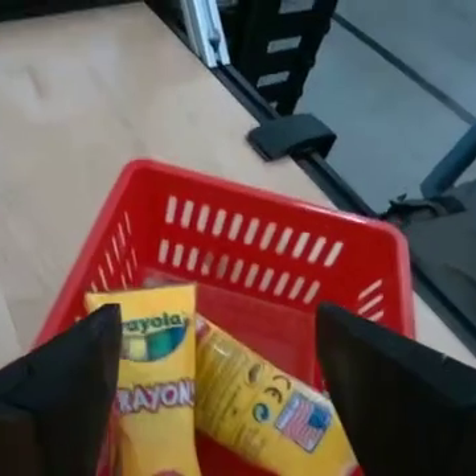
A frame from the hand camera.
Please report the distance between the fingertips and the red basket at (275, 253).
Roughly 81 millimeters
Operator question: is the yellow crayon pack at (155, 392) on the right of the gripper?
No
